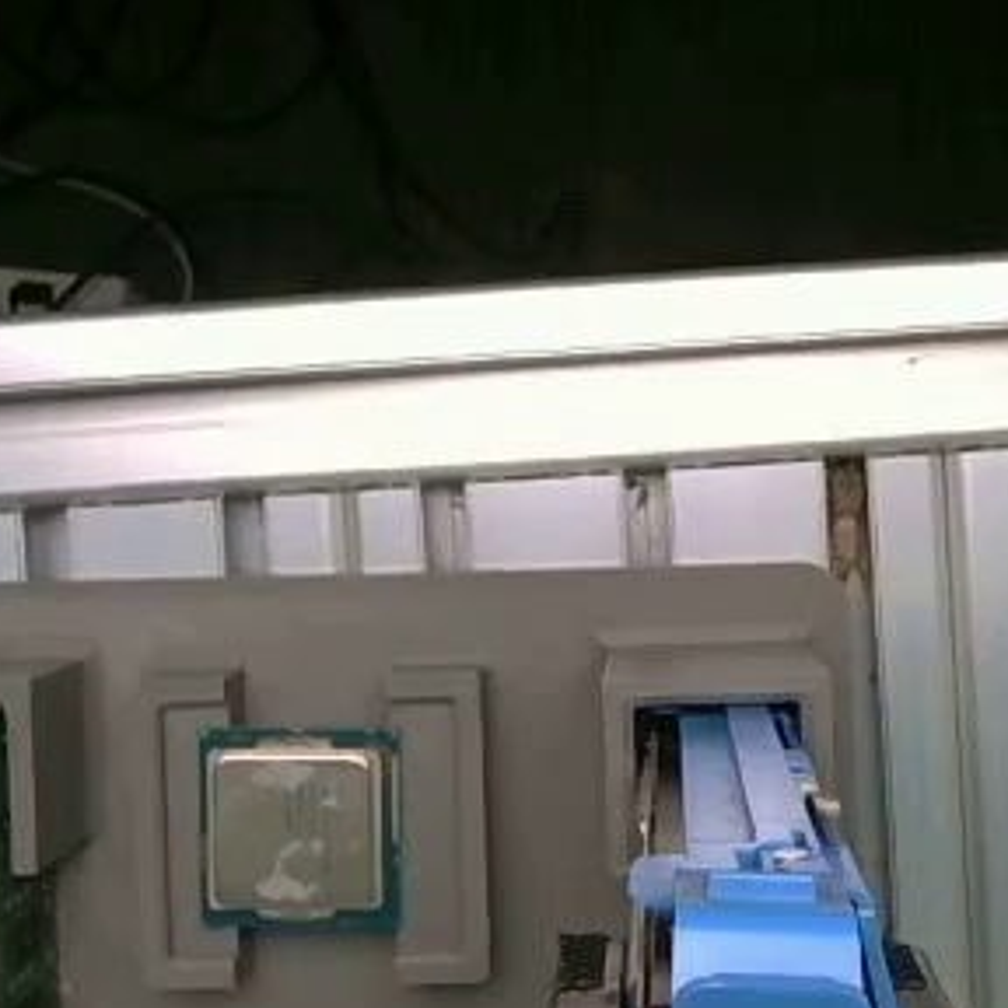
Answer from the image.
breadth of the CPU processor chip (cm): 3.5
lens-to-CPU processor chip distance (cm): 25.5
